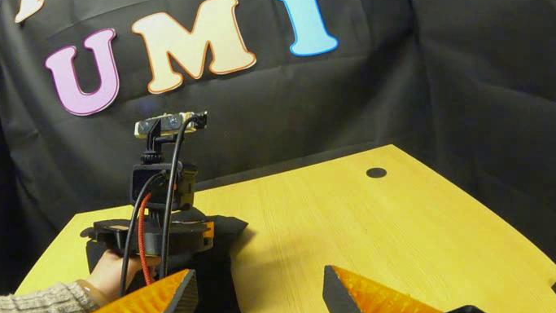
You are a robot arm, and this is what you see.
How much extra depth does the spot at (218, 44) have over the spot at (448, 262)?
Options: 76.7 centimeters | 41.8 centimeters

41.8 centimeters

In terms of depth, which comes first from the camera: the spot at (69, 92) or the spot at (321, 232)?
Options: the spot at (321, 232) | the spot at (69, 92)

the spot at (321, 232)

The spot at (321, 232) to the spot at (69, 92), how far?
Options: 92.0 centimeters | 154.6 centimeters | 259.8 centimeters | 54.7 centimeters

92.0 centimeters

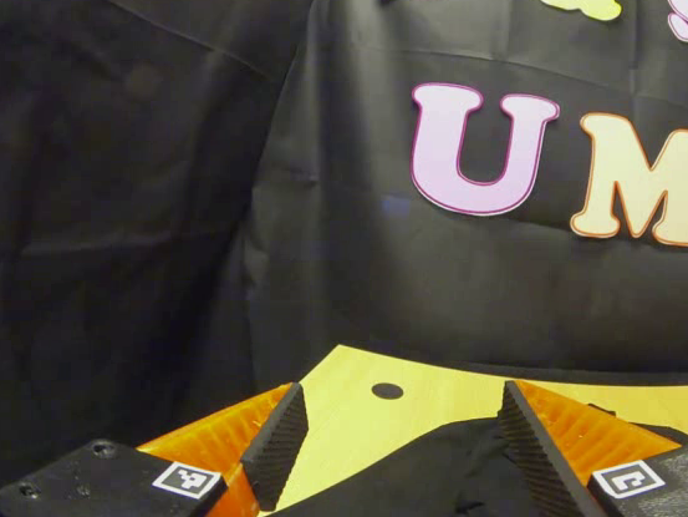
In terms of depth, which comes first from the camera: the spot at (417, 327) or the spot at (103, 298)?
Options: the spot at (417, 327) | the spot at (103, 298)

the spot at (103, 298)

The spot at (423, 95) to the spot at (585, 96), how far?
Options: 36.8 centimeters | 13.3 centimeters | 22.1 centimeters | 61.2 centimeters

36.8 centimeters

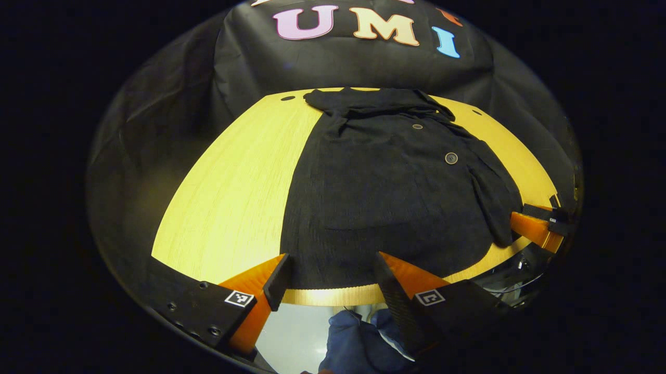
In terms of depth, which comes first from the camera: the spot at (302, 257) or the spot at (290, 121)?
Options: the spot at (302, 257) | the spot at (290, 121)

the spot at (302, 257)

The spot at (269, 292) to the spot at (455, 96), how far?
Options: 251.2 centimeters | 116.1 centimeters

116.1 centimeters

